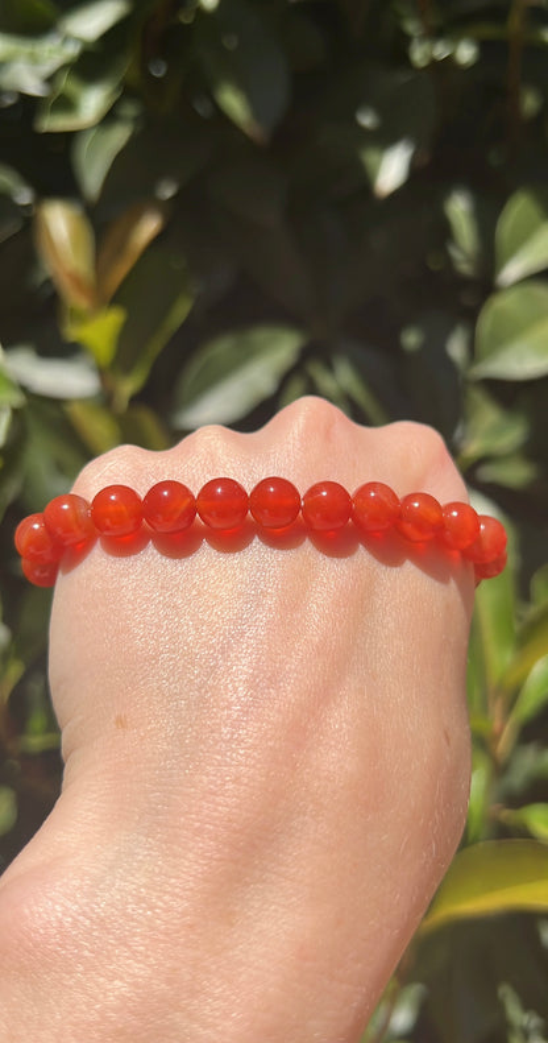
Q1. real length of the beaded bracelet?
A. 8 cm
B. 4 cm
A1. A.

